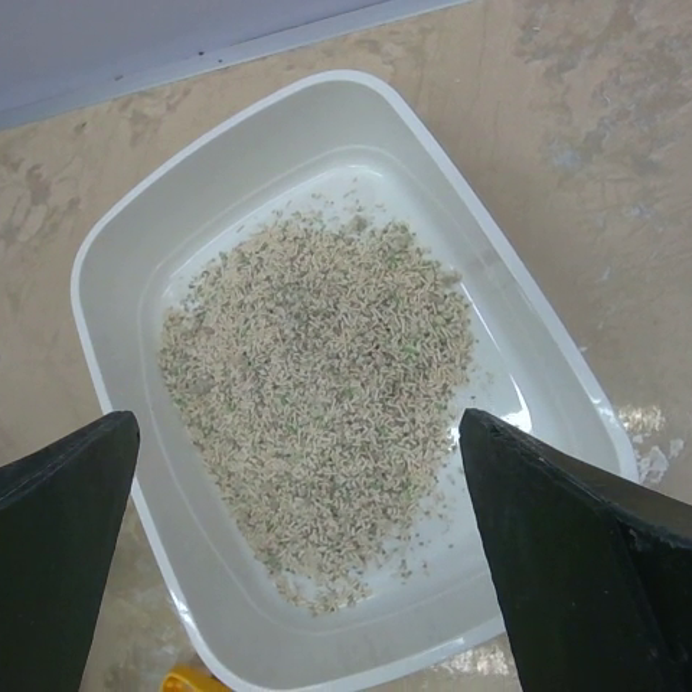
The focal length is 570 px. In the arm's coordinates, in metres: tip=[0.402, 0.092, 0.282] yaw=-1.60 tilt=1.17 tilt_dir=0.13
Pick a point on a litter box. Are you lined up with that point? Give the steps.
Litter box: pixel (333, 144)
Where the gripper would land if lowered vertically: (431, 474)
Error right in the image ≈ -0.053 m
Error up in the image ≈ 0.244 m
Image right, in the arm's axes = (cos(yaw), sin(yaw)) = (cos(-1.60), sin(-1.60)) = (-0.029, -1.000)
Image up, in the arm's axes = (-sin(yaw), cos(yaw)) = (1.000, -0.029)
Move = error right × image right + error up × image up = -0.053 × (-0.029, -1.000) + 0.244 × (1.000, -0.029) = (0.246, 0.046) m
Target = tip + move = (0.402, 0.092) + (0.246, 0.046) = (0.648, 0.138) m
Length of the move = √(0.246² + 0.046²) = 0.250 m
Lined up (within 0.02 m)? 0.250 ≥ 0.02, so no
